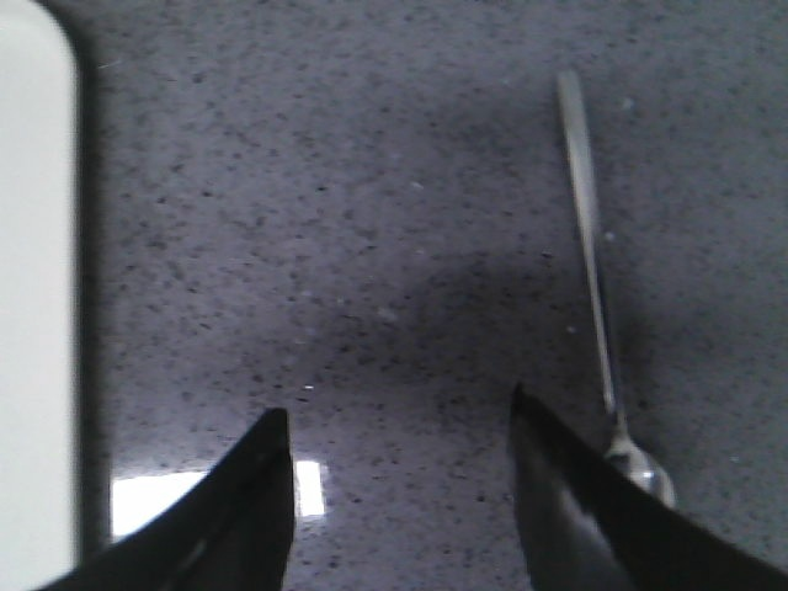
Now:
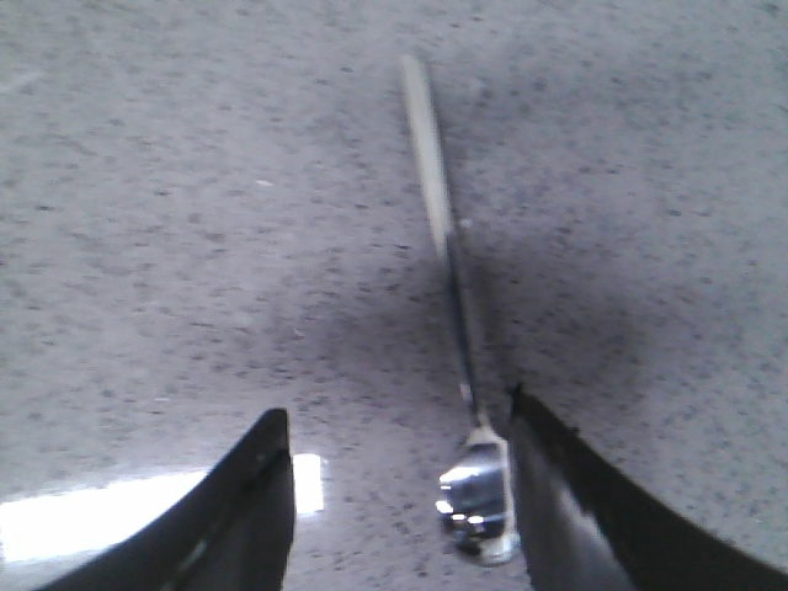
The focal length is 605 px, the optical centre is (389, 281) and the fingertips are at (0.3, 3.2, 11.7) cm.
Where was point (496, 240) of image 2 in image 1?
[639, 255]
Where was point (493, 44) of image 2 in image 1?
[646, 66]
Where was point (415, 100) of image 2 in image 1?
[570, 114]
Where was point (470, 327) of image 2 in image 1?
[612, 338]
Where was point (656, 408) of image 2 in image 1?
[783, 430]
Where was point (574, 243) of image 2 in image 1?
[713, 263]
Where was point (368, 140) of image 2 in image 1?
[519, 150]
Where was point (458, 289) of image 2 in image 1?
[604, 300]
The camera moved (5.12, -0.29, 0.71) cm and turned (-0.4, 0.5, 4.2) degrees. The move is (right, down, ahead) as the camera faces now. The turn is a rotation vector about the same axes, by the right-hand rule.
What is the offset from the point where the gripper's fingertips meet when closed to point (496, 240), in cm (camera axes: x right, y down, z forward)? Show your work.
In image 1: (639, 255)
Lens distortion: small
Without the rotation = (639, 255) rotated by (0.4, -0.5, -4.2) degrees = (630, 233)
Parallax in x = 630 - 496 = 134 px
Pixels from centre = 630 - 389 = 241 px
Depth = (focal length * move right - pixels from centre * move ahead) / parallax = (605 * 5.12 - 241 * 0.71) / 134 = (3097.6 - 171.11) / 134 = 2926.49 / 134 = 21.8 cm
Right of the camera = (x - centre x) * depth / focal length = (496 - 389) * 21.8 / 605 = 3.9 cm
Down from the camera = (y - centre y) * depth / focal length = (240 - 281) * 21.8 / 605 = -1.5 cm
From the fingertips = (right, down, depth) - fingertips = (3.9, -1.5, 21.8) - (0.3, 3.2, 11.7) = (3.6, -4.7, 10.1) cm
Would closing now pinch that exact spot? no
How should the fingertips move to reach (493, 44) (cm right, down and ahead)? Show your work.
In image 1: (646, 66)
Lens distortion: small
Without the rotation = (646, 66) rotated by (0.4, -0.5, -4.2) degrees = (624, 44)
Parallax in x = 624 - 493 = 131 px
Pixels from centre = 624 - 389 = 235 px
Depth = (focal length * move right - pixels from centre * move ahead) / parallax = (605 * 5.12 - 235 * 0.71) / 131 = (3097.6 - 166.85) / 131 = 2930.75 / 131 = 22.4 cm
Right of the camera = (x - centre x) * depth / focal length = (493 - 389) * 22.4 / 605 = 3.9 cm
Down from the camera = (y - centre y) * depth / focal length = (44 - 281) * 22.4 / 605 = -8.8 cm
From the fingertips = (right, down, depth) - fingertips = (3.9, -8.8, 22.4) - (0.3, 3.2, 11.7) = (3.6, -12.0, 10.7) cm
Would closing now pinch that exact spot? no
